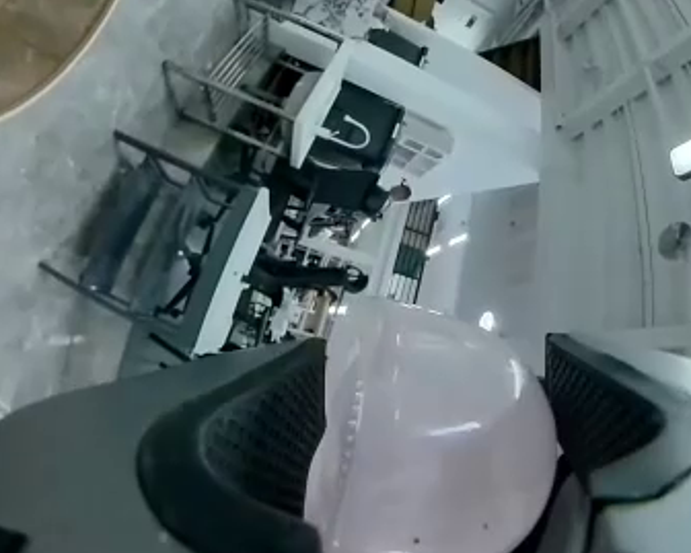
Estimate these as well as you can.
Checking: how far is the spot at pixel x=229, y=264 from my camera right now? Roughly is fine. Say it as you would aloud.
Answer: One hundred thirty-two centimetres.
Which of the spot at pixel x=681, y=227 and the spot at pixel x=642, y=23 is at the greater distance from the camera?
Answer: The spot at pixel x=642, y=23.
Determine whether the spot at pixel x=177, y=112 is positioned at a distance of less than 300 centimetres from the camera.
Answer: Yes.
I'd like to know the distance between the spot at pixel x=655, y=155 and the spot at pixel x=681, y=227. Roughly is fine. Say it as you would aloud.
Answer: Ninety-two centimetres.
